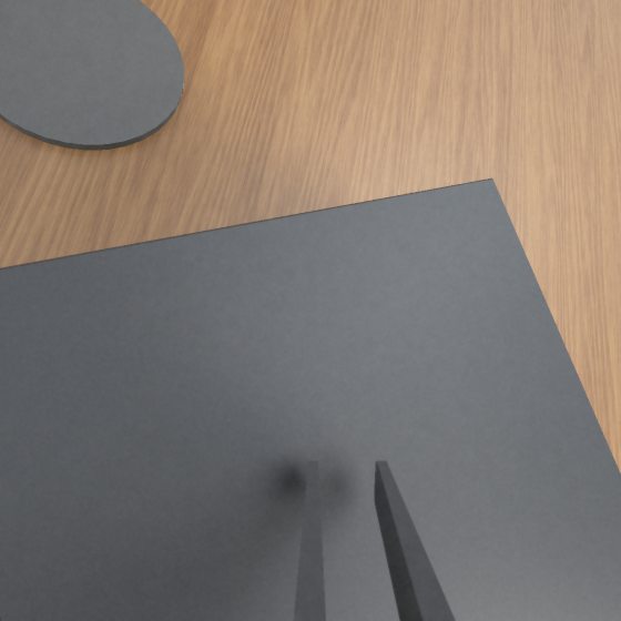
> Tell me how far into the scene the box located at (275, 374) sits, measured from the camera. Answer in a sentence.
I'd say 11.7 centimetres.
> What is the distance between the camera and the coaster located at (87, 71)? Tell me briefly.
Somewhere near 20.0 centimetres.
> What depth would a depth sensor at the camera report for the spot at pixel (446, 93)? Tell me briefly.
Estimated at 27.7 centimetres.
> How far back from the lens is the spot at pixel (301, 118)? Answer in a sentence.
The spot at pixel (301, 118) sits about 23.7 centimetres away.
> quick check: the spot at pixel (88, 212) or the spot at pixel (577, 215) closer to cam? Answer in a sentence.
The closer one is the spot at pixel (88, 212).
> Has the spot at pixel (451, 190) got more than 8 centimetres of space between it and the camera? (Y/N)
Y.
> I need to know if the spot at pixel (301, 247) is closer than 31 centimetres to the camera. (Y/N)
Y.
